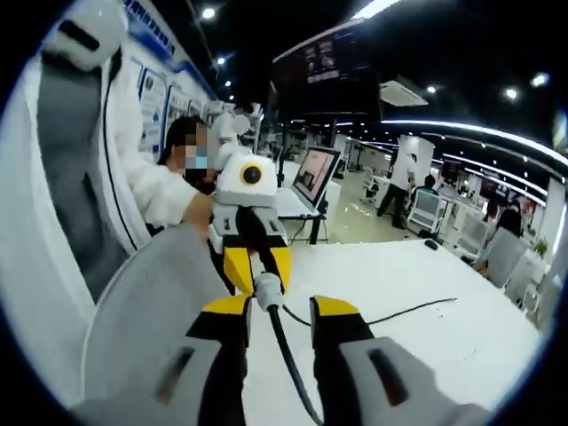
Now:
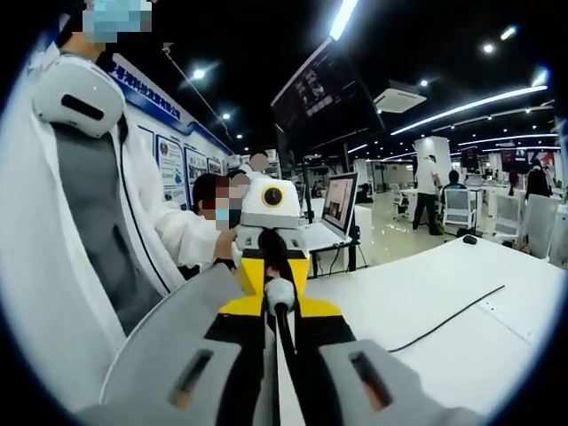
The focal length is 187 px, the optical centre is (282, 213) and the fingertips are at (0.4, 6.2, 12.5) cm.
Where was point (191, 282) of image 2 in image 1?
[158, 243]
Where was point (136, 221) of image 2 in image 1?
[110, 172]
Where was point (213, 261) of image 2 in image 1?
[179, 222]
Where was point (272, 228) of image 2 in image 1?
[248, 206]
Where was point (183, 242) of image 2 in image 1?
[153, 201]
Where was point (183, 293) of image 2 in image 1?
[151, 255]
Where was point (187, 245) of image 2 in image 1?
[157, 204]
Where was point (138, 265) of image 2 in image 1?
[108, 220]
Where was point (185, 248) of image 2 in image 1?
[153, 207]
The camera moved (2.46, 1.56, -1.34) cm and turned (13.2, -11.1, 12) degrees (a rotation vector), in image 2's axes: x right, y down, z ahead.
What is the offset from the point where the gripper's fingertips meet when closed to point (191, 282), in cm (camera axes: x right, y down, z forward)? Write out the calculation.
Same point in image 1: (158, 243)
Lens distortion: too large to triangulate
Depth ≈ 28.1 cm
Right of the camera ≈ -15.9 cm
Down from the camera ≈ 12.0 cm
Offset = (right, down, depth) − fingertips = (-15.9, 12.0, 28.1) − (0.4, 6.2, 12.5) = (-16.3, 5.8, 15.6) cm
Is that point where the fingertips would close? no
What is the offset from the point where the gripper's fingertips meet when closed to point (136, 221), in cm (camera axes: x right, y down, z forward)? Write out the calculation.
Same point in image 1: (110, 172)
Lens distortion: too large to triangulate
Depth ≈ 22.2 cm
Right of the camera ≈ -22.5 cm
Down from the camera ≈ 1.2 cm
Offset = (right, down, depth) − fingertips = (-22.5, 1.2, 22.2) − (0.4, 6.2, 12.5) = (-22.9, -5.0, 9.7) cm
Is that point where the fingertips would close? no
